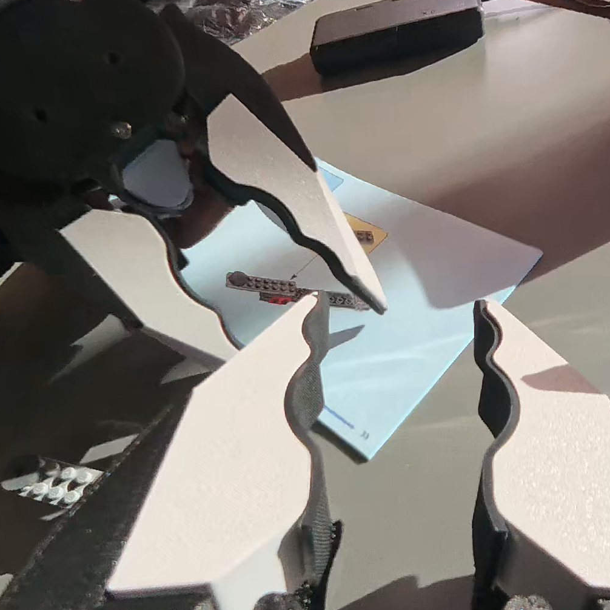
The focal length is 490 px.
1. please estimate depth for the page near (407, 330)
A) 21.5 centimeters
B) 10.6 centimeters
A)
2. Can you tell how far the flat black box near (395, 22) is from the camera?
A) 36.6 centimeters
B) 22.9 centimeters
A)
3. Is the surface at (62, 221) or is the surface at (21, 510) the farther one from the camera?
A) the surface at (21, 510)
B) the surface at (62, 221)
A)
